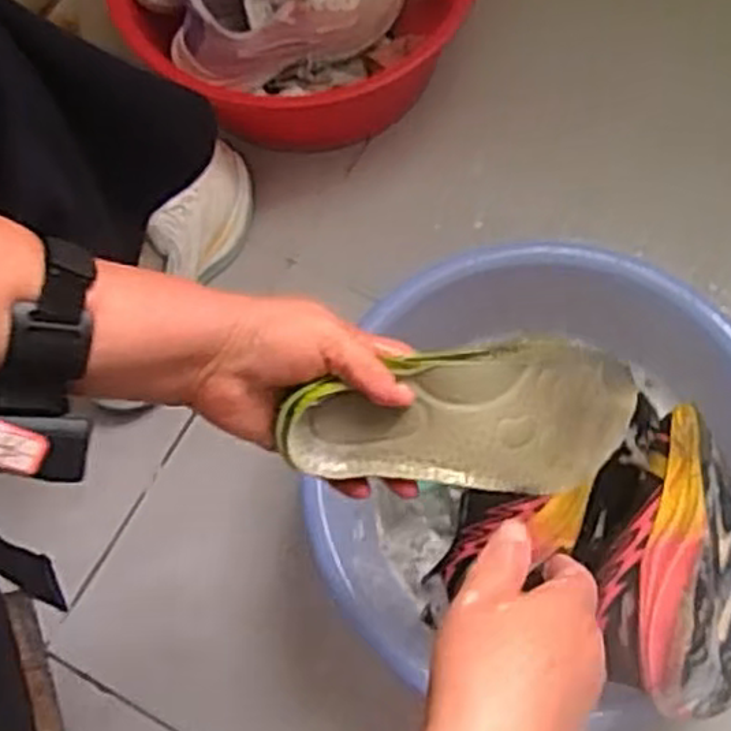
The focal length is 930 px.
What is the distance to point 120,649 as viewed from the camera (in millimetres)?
768

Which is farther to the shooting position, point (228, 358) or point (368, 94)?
point (368, 94)

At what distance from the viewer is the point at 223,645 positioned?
2.514 feet

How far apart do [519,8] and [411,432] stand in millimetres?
737

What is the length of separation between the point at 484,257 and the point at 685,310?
0.16m

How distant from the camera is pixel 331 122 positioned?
2.768 feet

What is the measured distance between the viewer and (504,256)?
0.75 meters

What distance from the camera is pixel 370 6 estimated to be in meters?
0.90

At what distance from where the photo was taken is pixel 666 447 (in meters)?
0.66

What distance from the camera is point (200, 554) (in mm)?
790

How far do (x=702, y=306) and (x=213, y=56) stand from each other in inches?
18.92

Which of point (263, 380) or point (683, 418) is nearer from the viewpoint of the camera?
point (263, 380)

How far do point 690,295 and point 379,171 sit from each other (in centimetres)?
36.8

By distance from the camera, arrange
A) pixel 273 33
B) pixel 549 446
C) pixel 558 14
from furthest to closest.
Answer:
pixel 558 14 > pixel 273 33 > pixel 549 446

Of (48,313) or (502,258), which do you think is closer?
(48,313)

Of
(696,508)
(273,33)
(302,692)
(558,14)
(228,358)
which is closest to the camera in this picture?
(228,358)

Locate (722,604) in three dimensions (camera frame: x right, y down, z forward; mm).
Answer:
(230, 154, 597)

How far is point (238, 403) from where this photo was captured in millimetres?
471

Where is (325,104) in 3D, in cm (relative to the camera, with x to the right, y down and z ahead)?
(-3.4, -22.6, 79.9)

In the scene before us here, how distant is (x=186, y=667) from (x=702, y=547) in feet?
1.37

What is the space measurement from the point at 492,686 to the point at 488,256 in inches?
18.55

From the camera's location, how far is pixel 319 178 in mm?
915

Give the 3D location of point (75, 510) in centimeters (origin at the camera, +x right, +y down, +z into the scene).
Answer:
(-24.6, 12.3, 80.1)
